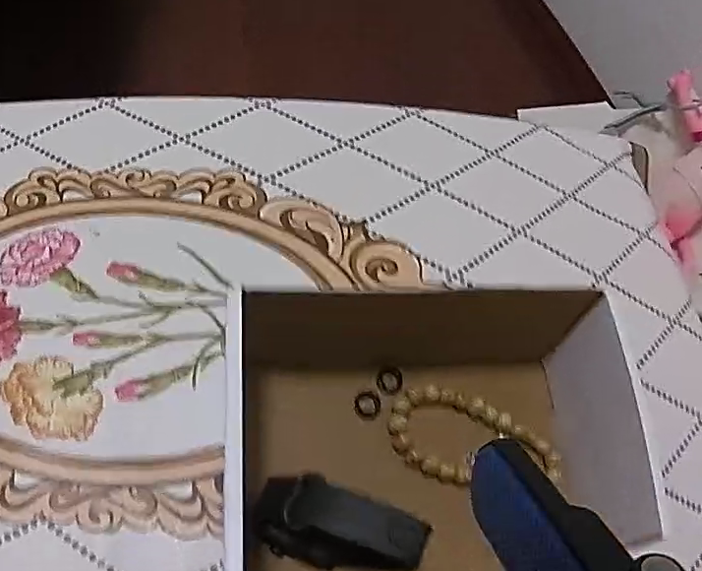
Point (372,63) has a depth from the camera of 116.0cm.
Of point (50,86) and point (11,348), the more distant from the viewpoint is point (50,86).
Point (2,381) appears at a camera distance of 25.5cm.
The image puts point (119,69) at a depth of 102.4cm.
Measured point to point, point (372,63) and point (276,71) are 20.0cm apart.
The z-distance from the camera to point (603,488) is 25.7cm.
